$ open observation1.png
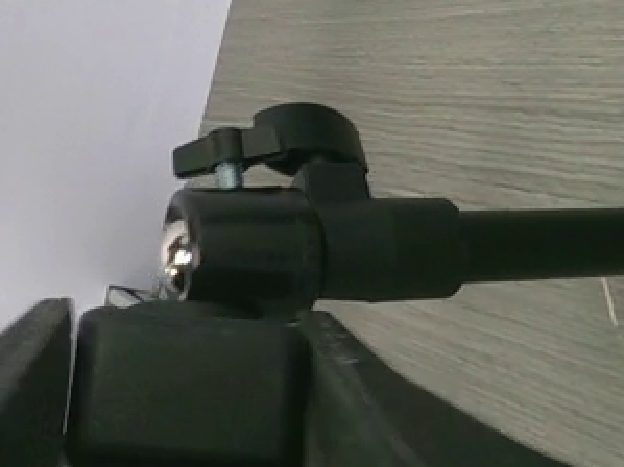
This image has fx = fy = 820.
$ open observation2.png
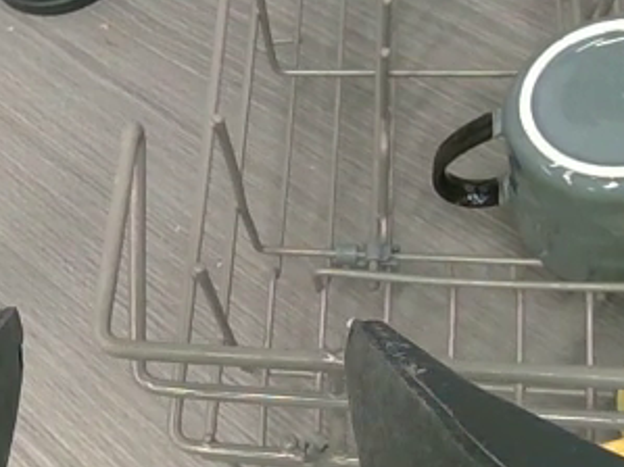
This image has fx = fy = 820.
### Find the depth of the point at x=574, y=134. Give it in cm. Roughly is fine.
Depth: 33 centimeters.

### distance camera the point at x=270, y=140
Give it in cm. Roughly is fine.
The point at x=270, y=140 sits about 49 centimeters away.

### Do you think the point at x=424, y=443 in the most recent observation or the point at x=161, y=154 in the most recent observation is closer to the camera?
Closer: the point at x=424, y=443 in the most recent observation

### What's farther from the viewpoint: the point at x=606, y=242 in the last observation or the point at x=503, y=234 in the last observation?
The point at x=503, y=234 in the last observation is further.

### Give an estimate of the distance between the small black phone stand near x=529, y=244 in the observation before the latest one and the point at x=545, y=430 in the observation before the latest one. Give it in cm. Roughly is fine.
Approximately 14 centimeters.

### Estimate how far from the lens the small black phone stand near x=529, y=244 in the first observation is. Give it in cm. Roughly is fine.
Somewhere near 19 centimeters.

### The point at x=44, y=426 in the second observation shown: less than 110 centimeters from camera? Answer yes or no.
yes

